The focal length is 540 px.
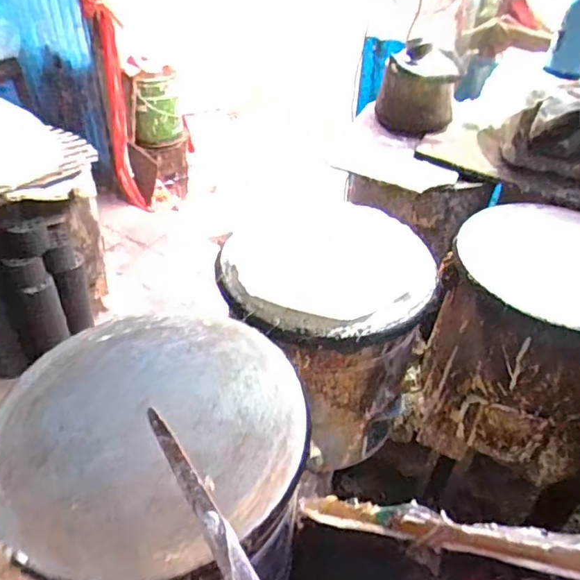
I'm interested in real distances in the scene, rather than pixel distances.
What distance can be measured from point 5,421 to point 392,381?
0.611 m

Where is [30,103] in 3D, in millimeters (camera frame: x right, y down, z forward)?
(-1221, -881, 2594)

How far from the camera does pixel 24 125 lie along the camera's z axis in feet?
5.347

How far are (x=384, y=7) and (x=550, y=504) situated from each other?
1.430m

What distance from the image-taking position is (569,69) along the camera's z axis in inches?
40.86

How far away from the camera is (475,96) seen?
1.326m

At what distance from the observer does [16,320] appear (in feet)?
5.594

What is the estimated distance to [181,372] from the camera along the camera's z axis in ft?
2.379

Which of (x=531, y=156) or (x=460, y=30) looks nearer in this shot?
(x=531, y=156)

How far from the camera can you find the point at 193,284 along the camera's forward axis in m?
2.255

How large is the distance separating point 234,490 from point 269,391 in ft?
0.453

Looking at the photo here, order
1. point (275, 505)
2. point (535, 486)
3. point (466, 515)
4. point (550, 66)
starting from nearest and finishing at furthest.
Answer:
1. point (275, 505)
2. point (550, 66)
3. point (535, 486)
4. point (466, 515)

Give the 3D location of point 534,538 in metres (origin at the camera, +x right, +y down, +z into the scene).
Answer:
(0.303, 0.308, 0.653)

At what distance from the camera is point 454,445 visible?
46.35 inches

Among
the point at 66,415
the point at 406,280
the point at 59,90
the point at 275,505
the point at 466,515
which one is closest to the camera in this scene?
the point at 275,505

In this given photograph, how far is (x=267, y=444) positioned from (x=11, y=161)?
125.4 centimetres

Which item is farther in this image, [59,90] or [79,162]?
[59,90]

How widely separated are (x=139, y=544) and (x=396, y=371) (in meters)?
0.543

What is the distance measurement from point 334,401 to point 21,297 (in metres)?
1.133

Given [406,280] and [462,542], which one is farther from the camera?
[406,280]

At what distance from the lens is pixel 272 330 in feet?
2.804

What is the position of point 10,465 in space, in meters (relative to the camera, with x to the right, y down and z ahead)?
(-0.319, 0.201, 0.634)

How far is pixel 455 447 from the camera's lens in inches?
46.57
